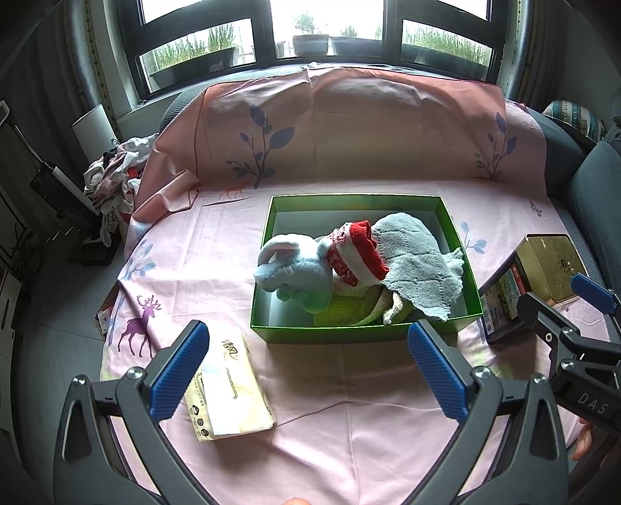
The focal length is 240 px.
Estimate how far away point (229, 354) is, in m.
0.239
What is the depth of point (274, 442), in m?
0.215
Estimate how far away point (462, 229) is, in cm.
38.4
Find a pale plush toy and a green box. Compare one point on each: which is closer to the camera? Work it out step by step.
Pale plush toy: at (298, 272), depth ≈ 24.3 cm
Green box: at (307, 214), depth ≈ 37.9 cm
Depths: 24.3 < 37.9
Answer: pale plush toy
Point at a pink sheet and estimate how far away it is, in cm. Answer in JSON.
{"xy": [361, 428], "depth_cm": 22.1}
